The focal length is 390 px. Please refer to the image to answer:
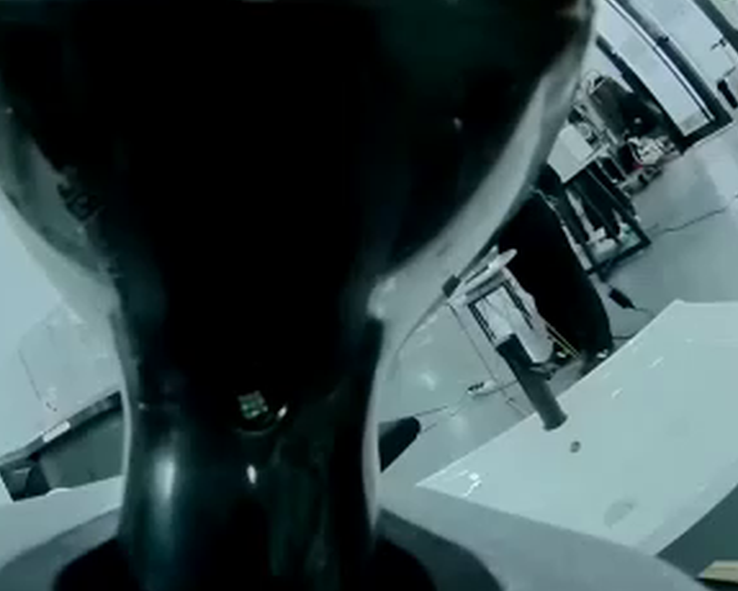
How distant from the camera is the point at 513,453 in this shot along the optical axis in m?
0.65

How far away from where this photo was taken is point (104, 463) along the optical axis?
3.317 feet

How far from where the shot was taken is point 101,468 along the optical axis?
100.7 cm

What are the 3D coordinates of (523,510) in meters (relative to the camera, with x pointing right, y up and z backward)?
(0.230, -0.300, -0.530)

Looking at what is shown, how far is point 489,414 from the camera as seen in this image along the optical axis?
1944mm

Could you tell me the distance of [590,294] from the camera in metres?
1.73

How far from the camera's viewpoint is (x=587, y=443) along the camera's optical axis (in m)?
0.57

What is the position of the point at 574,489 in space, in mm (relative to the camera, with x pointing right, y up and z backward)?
(292, -262, -509)

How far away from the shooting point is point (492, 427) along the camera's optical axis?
5.950ft

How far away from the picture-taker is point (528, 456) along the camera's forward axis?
2.047ft

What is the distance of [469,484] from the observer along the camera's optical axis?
646 millimetres

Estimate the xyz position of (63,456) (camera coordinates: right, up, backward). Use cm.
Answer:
(-99.4, -57.8, -99.7)
